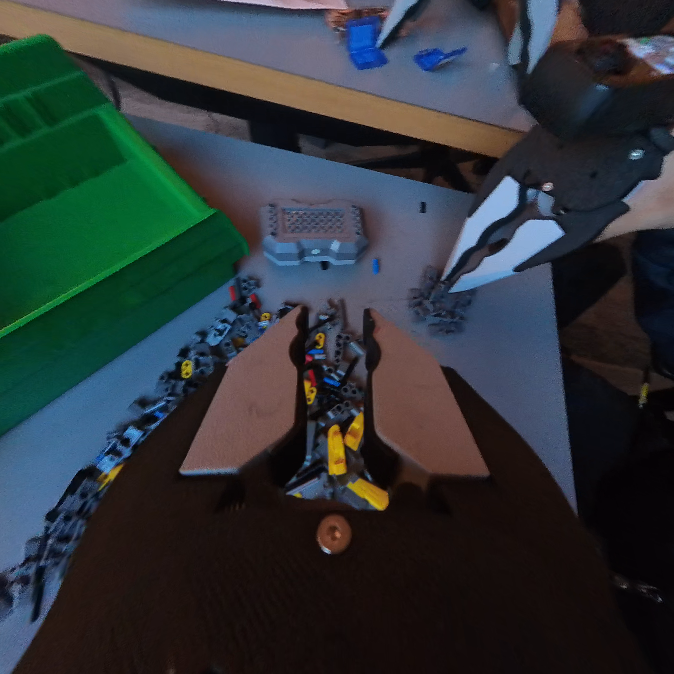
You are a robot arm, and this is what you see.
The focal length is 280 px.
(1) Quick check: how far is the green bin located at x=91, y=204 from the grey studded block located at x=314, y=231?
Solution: Around 23.3 centimeters
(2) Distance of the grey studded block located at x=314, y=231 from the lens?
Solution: Around 26.9 centimeters
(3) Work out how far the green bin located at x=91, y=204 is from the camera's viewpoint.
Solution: Around 28.9 centimeters
